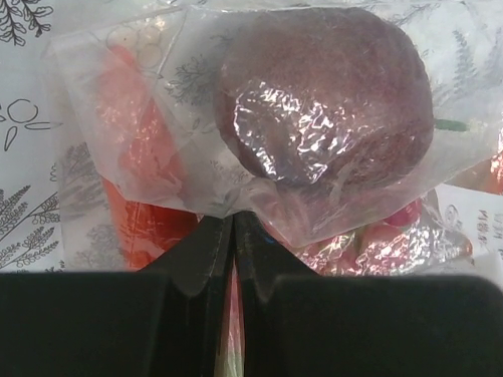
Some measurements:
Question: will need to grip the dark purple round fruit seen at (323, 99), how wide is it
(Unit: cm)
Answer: 6.0 cm

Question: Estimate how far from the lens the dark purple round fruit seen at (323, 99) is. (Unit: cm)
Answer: 10.2 cm

